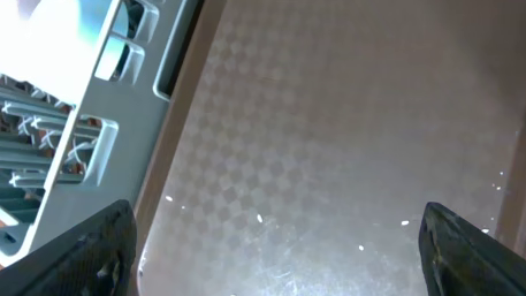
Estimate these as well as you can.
(1) How far away from the fingertips is the brown serving tray @ [364, 100]? Measure in centimeters. A rough figure will do. Say it as you would aloud.
Solution: Twenty-two centimetres
